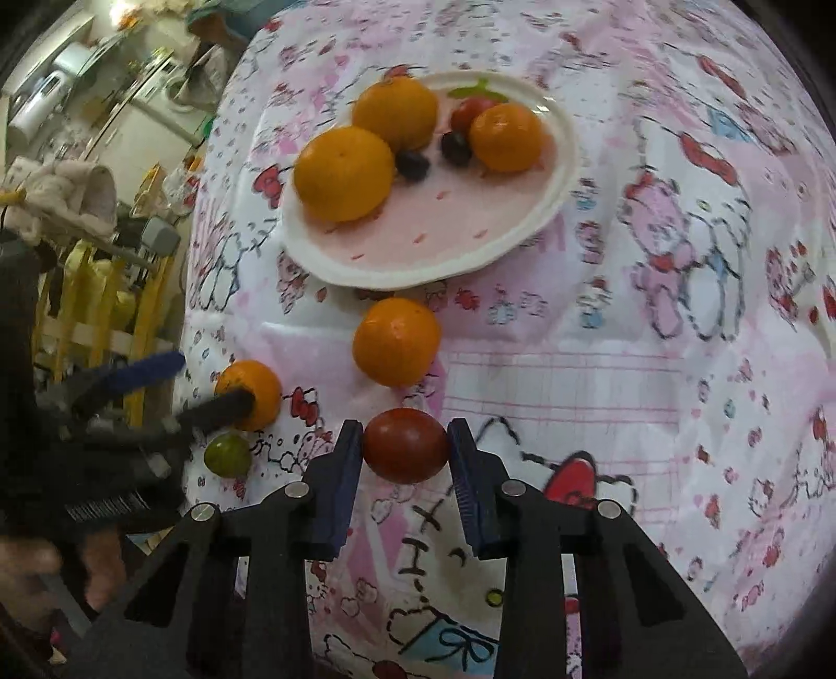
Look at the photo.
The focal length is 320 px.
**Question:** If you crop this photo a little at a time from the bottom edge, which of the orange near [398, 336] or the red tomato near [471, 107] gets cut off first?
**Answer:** the orange

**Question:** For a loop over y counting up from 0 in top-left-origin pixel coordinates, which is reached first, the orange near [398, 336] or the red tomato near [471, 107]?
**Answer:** the red tomato

